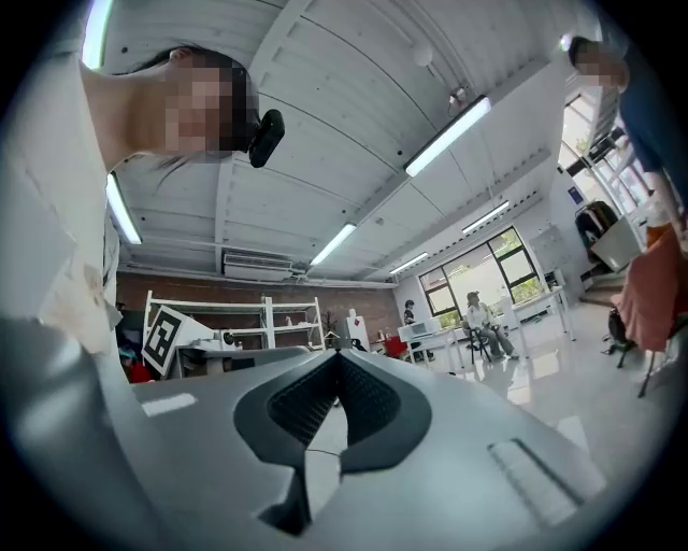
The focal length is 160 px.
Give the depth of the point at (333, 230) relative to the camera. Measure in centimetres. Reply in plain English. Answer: The point at (333, 230) is at a depth of 286.7 centimetres.
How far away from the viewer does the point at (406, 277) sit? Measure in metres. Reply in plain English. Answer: Along the camera's viewing axis, the point at (406, 277) is 5.857 metres out.
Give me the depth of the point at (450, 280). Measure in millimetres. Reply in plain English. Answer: The depth of the point at (450, 280) is 4741 millimetres.
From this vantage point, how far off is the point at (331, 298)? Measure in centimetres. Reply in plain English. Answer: The distance between the lens and the point at (331, 298) is 438.1 centimetres.
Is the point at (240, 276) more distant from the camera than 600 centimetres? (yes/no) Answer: No
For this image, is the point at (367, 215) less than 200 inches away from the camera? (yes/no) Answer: Yes
